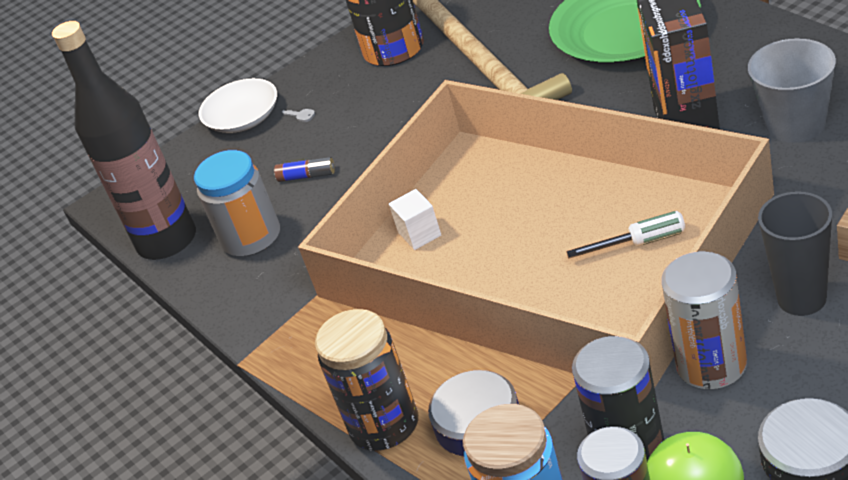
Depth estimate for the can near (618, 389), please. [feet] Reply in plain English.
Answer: From the lens, the can near (618, 389) is about 3.9 feet away.
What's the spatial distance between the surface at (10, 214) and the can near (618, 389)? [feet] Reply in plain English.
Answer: The vector from the surface at (10, 214) to the can near (618, 389) has a length of 7.4 feet.
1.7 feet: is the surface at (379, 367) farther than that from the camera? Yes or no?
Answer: Yes.
